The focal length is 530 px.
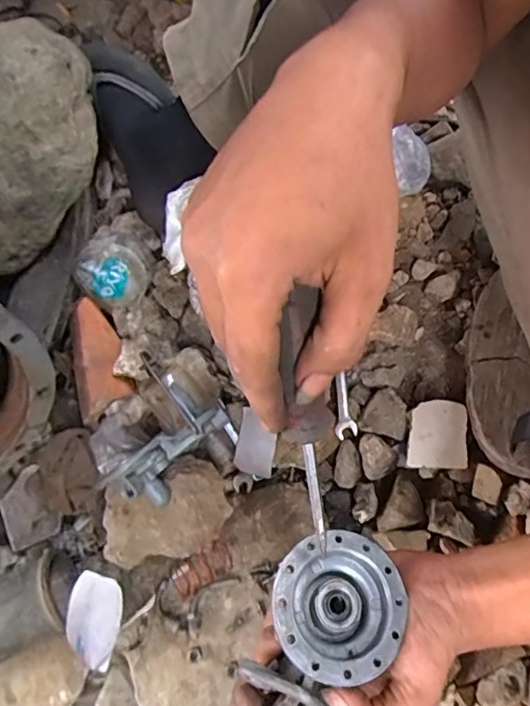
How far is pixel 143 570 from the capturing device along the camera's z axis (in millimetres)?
555

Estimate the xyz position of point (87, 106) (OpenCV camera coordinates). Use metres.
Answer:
(-0.156, -0.225, 0.524)

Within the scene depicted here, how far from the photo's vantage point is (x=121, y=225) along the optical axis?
2.103 feet

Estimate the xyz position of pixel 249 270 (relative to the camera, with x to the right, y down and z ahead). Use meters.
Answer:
(-0.004, -0.028, 0.189)

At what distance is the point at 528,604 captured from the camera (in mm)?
281

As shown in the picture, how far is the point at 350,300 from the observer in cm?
20.7

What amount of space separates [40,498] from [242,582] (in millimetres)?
220

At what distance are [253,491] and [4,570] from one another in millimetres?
265

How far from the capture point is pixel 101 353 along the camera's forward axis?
1.962 feet

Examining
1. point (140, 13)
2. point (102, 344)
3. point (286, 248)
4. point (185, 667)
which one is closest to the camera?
point (286, 248)

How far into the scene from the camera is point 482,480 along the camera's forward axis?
512 mm

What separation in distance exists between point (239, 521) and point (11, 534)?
232 millimetres

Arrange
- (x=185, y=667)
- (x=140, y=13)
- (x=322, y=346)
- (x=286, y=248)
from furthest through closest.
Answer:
1. (x=140, y=13)
2. (x=185, y=667)
3. (x=322, y=346)
4. (x=286, y=248)

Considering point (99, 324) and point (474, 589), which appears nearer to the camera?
point (474, 589)

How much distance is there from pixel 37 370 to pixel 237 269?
320 millimetres

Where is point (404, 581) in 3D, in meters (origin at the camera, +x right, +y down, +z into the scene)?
(0.086, 0.138, 0.308)

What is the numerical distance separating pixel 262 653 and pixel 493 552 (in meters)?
0.148

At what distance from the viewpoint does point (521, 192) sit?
1.263ft

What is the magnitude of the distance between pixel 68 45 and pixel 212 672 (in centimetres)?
59.8

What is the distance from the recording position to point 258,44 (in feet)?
1.507

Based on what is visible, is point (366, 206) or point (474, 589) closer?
point (366, 206)

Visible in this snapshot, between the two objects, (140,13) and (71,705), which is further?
(140,13)

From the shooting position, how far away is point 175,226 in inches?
21.63
